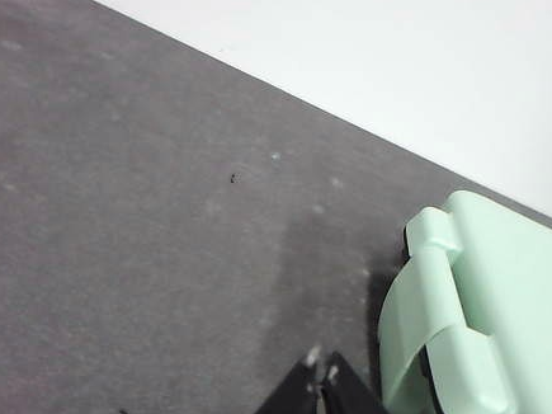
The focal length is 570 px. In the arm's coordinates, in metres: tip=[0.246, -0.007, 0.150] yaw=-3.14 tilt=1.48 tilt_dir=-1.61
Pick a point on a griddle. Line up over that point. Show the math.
Griddle: at (541, 362)
Spot straight below the gripper: below the image
Gap right in the image ≈ 0.124 m
Gap up in the image ≈ 0.110 m
Image right, in the arm's axes = (cos(yaw), sin(yaw)) = (cos(-3.14), sin(-3.14)) = (-1.000, -0.002)
Image up, in the arm's axes = (-sin(yaw), cos(yaw)) = (0.002, -1.000)
Move = gap right × image right + gap up × image up = 0.124 × (-1.000, -0.002) + 0.110 × (0.002, -1.000) = (-0.124, -0.110) m
Target = tip + move = (0.246, -0.007) + (-0.124, -0.110) = (0.122, -0.117) m
Distance to move = √((-0.124)² + (-0.110)²) = 0.166 m
Already lined up (within 0.02 m)? 0.166 ≥ 0.02, so no
